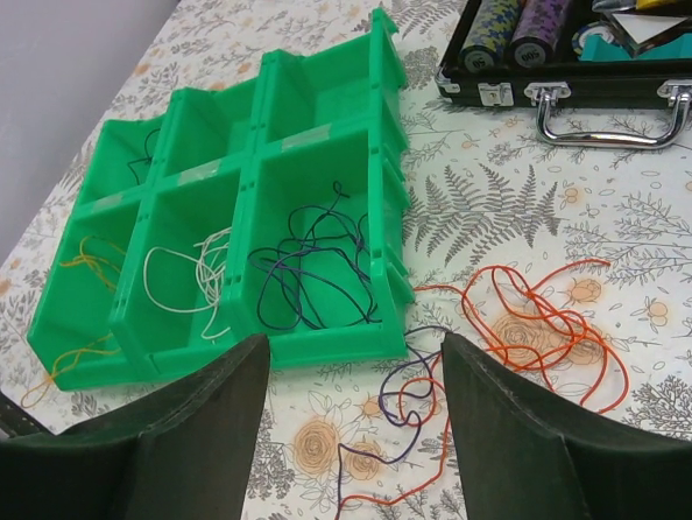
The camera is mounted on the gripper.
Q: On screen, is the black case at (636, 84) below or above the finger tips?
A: In the photo, the black case at (636, 84) is above the finger tips.
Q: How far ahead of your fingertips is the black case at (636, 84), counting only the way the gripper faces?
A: 9.9 inches more.
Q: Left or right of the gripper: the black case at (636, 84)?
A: Right, judging by the image.
